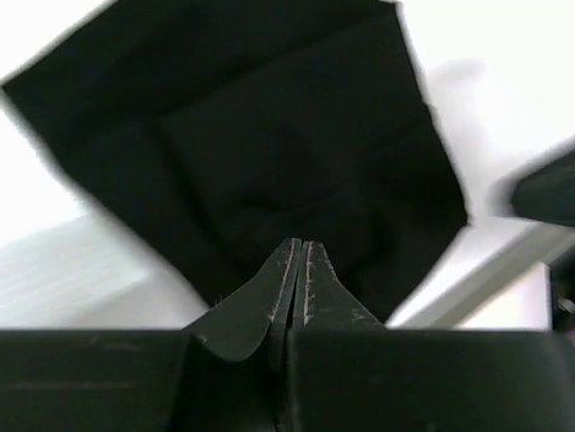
Of the clothing seen at (243, 130) and the spot at pixel (391, 96), the one sitting further away is the spot at pixel (391, 96).
Of the spot at pixel (63, 106) and the spot at pixel (123, 271), the one sitting further away is the spot at pixel (123, 271).
Of the spot at pixel (497, 290) and the spot at pixel (15, 226), the one sitting further away is the spot at pixel (497, 290).
Of the spot at pixel (314, 176) and the spot at pixel (82, 133), the one sitting further away is the spot at pixel (314, 176).
The actual distance between the clothing seen at (243, 130) and the spot at pixel (15, 226) is close to 10.3 cm.
